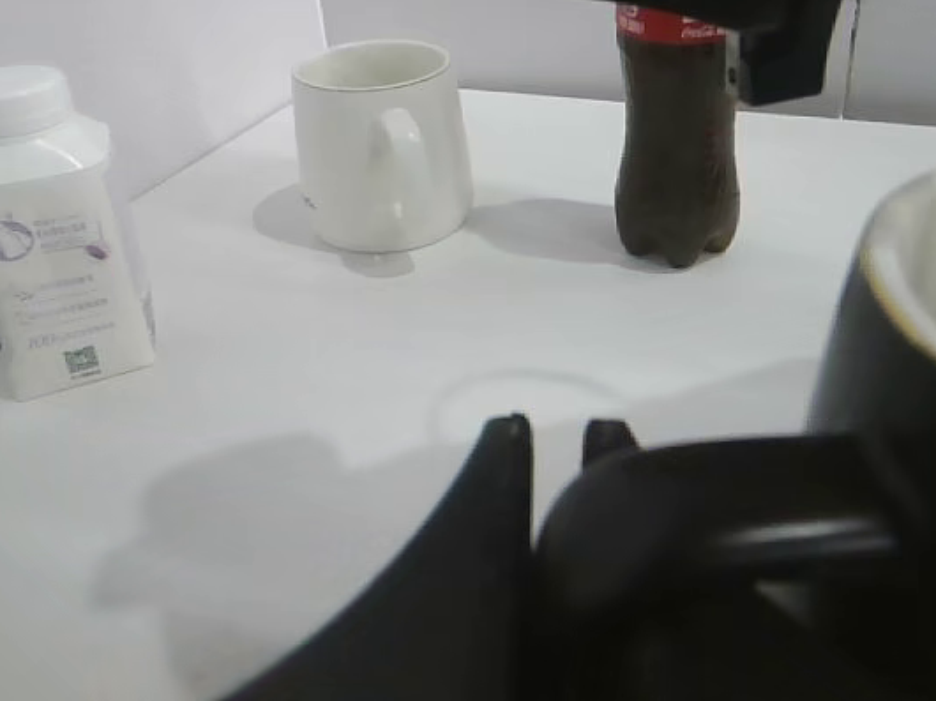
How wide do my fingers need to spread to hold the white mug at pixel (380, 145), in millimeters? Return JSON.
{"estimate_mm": 86}
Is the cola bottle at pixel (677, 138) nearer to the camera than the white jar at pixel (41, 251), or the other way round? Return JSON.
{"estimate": "white jar"}
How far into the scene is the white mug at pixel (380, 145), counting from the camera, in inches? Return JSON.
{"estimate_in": 16.2}
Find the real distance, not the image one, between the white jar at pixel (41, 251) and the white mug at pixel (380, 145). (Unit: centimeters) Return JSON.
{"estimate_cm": 14.8}
